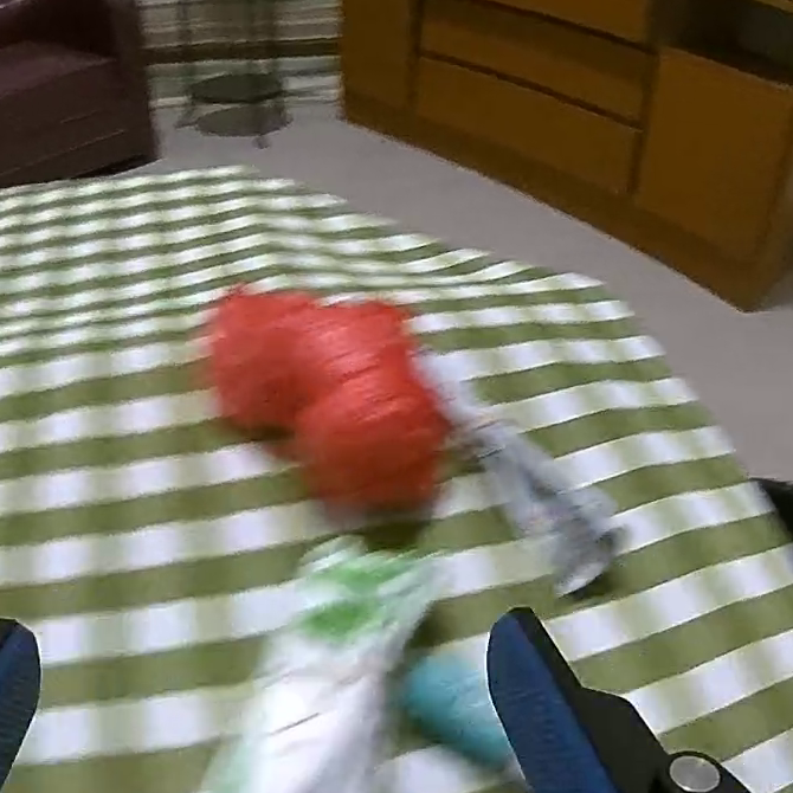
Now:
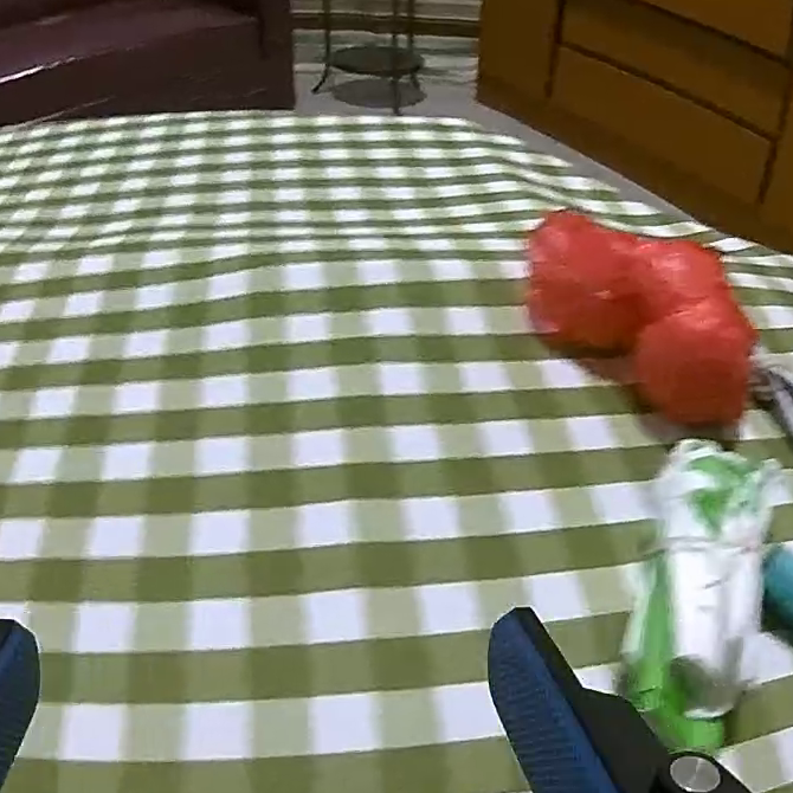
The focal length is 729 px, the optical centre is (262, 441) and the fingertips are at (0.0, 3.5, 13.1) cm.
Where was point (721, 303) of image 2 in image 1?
[393, 371]
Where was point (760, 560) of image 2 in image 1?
[384, 681]
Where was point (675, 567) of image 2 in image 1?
[268, 701]
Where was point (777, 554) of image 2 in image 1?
[420, 667]
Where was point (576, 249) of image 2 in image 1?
[245, 327]
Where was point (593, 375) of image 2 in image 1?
[271, 459]
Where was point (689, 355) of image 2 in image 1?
[348, 437]
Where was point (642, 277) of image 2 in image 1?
[301, 355]
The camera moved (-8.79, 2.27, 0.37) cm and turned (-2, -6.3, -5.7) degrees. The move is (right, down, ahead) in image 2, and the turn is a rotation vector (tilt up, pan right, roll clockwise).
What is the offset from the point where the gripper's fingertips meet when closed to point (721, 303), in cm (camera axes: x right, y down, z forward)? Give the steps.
Match in image 1: (393, 371)
Lens distortion: too large to triangulate
Depth ≈ 19.9 cm
Right of the camera ≈ 14.9 cm
Down from the camera ≈ -4.5 cm
Offset = (right, down, depth) - fingertips = (14.9, -4.5, 19.9) - (0.0, 3.5, 13.1) = (14.9, -8.0, 6.8) cm
Between the fingers? no
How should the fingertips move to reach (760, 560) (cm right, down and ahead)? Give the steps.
Match in image 1: (384, 681)
Lens distortion: too large to triangulate
Depth ≈ 14.7 cm
Right of the camera ≈ 12.3 cm
Down from the camera ≈ 2.9 cm
Offset = (right, down, depth) - fingertips = (12.3, 2.9, 14.7) - (0.0, 3.5, 13.1) = (12.3, -0.6, 1.6) cm
Between the fingers? no
